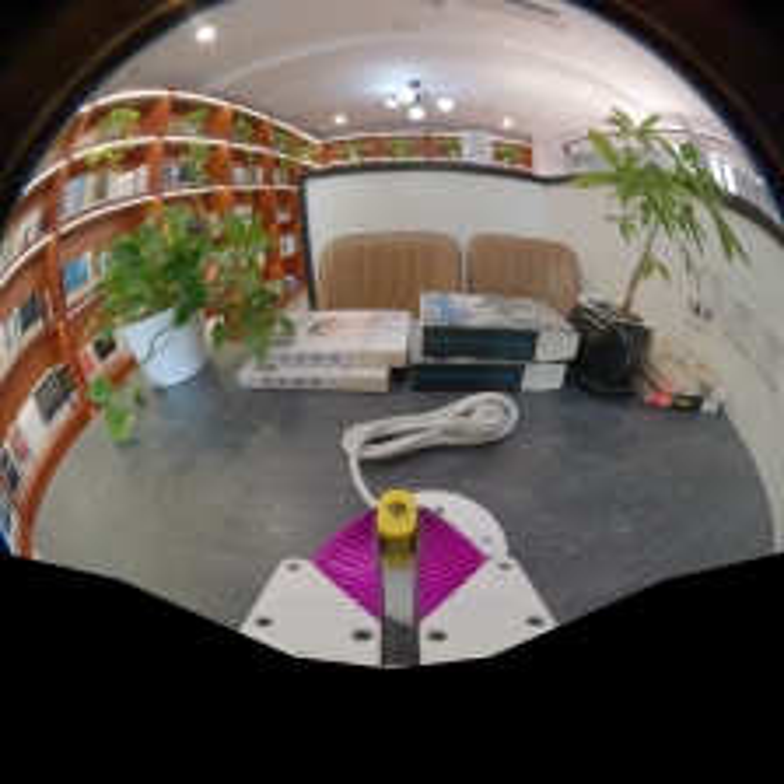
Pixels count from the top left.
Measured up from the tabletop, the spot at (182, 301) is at 0.136 metres.
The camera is 0.218 metres above the tabletop.
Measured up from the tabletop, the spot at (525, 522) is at 0.000 metres.
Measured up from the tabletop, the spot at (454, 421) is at 0.035 metres.
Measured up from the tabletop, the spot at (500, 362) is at 0.041 metres.
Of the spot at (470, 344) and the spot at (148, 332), the spot at (470, 344) is lower.
